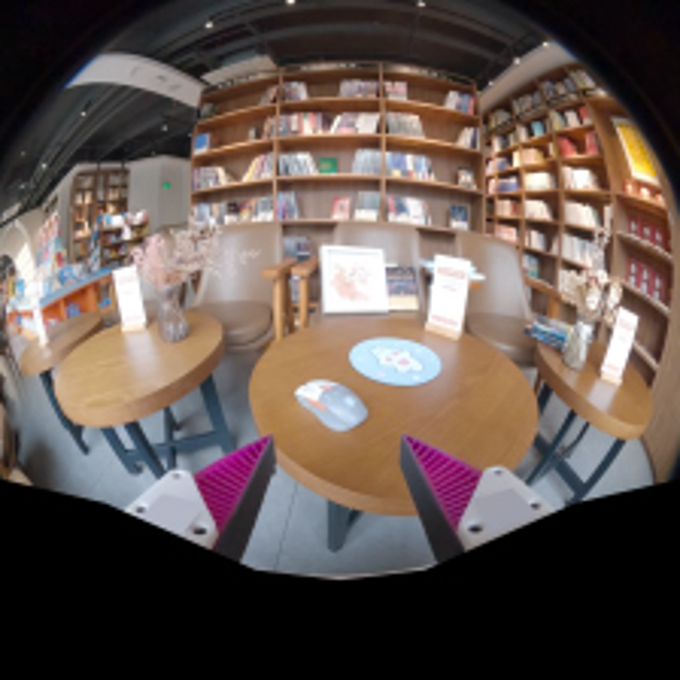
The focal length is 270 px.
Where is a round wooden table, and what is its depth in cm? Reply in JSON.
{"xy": [456, 432], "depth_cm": 36.8}
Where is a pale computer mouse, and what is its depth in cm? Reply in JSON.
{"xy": [332, 402], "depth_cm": 39.2}
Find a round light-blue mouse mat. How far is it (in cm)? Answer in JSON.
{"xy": [396, 359], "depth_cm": 57.0}
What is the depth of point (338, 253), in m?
1.094
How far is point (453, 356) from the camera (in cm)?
59.1
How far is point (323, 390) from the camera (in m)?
0.415
